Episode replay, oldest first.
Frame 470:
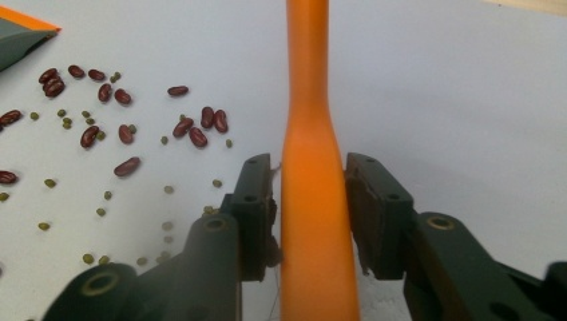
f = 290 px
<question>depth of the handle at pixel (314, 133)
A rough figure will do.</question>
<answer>Roughly 9 centimeters.</answer>
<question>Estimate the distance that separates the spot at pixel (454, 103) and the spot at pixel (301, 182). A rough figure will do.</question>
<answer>approx 15 centimeters</answer>
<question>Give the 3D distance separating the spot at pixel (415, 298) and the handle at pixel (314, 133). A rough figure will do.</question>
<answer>The distance is about 5 centimeters.</answer>
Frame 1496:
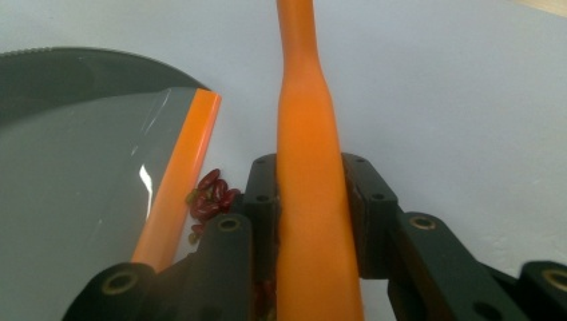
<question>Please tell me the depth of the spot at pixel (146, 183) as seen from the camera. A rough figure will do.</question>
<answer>Its depth is about 16 centimeters.</answer>
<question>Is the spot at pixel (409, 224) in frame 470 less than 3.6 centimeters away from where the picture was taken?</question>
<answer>no</answer>
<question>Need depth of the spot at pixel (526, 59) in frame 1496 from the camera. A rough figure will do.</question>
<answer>I'd say 23 centimeters.</answer>
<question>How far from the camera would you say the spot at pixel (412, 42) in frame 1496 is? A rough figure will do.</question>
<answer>I'd estimate 24 centimeters.</answer>
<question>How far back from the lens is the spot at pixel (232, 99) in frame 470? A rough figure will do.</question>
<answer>It's about 20 centimeters away.</answer>
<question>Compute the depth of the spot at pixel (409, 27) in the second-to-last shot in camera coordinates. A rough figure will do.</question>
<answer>That's 22 centimeters.</answer>
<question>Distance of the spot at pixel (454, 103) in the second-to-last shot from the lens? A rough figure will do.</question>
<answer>19 centimeters from the camera.</answer>
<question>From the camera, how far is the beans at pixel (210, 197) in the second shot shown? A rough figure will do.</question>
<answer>Somewhere near 15 centimeters.</answer>
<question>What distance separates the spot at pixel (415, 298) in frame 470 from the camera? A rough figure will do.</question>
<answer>Roughly 7 centimeters.</answer>
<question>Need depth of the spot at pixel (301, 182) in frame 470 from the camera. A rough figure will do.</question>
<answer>Roughly 9 centimeters from the viewpoint.</answer>
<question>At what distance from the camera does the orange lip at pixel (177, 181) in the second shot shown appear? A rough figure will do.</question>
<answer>Looks like 16 centimeters.</answer>
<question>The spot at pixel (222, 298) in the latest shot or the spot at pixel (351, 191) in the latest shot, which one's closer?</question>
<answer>The spot at pixel (222, 298) in the latest shot sits closer.</answer>
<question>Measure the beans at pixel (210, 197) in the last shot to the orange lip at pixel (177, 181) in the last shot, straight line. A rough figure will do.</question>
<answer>I get 2 centimeters.</answer>
